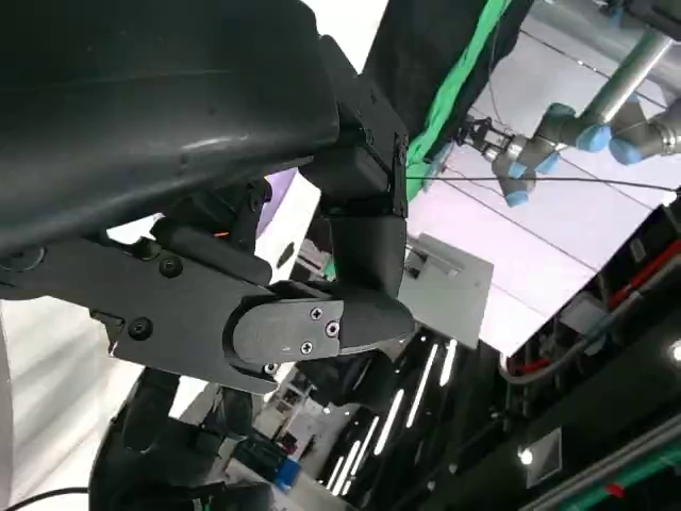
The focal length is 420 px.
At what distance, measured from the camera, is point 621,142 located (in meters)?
1.038

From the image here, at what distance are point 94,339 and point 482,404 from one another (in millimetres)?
4454

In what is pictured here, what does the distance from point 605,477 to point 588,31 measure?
2.302m

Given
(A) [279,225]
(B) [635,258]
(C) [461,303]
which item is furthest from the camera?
(B) [635,258]

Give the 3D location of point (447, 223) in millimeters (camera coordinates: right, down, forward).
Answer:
(496, -168, 2058)

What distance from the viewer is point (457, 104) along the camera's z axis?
108.5 centimetres

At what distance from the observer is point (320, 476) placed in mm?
5185

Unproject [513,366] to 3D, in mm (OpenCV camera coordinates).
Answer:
(1619, 1066, 4045)

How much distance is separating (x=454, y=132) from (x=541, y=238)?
871 millimetres

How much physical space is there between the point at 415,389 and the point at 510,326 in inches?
120.13

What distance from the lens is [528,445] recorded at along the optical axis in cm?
316.7

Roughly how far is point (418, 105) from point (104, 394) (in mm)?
682

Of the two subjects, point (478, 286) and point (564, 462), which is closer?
point (478, 286)

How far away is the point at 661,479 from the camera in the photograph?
88.20 inches

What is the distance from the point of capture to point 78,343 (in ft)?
1.060

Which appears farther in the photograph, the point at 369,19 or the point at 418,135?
the point at 418,135

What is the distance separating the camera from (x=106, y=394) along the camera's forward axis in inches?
16.52

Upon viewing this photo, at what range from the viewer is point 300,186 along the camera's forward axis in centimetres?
63.8

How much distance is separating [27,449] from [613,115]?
123.0cm

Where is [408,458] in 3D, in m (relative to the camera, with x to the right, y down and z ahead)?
(0.726, 2.368, 4.892)

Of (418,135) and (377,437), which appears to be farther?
(377,437)

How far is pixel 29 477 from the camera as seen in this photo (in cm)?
36.7

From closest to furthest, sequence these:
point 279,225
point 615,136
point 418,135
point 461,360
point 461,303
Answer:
point 279,225 < point 418,135 < point 615,136 < point 461,303 < point 461,360
